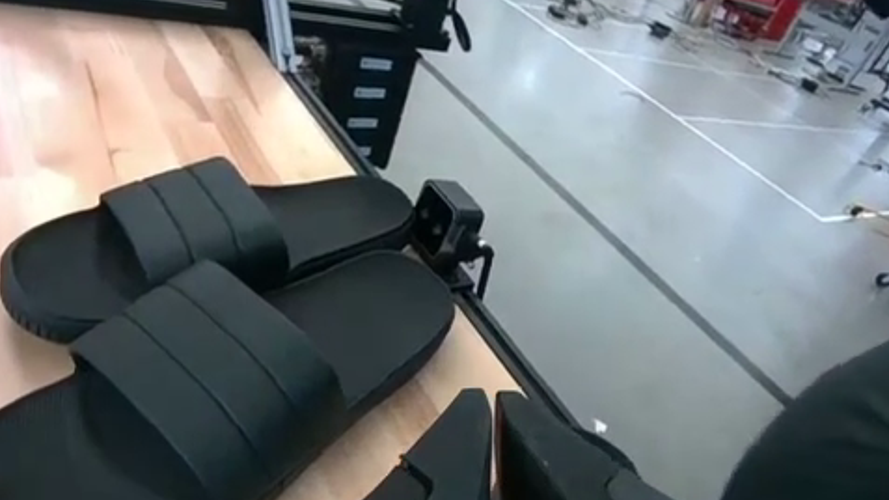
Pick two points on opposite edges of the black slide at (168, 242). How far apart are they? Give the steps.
Actual span ≈ 26.2 cm
Opposite edges: (0, 285), (392, 186)
Apparent span = √((392 - 0)² + (285 - 186)²) = 404 px
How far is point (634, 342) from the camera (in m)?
1.852
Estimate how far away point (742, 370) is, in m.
1.907
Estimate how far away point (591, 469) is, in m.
0.074
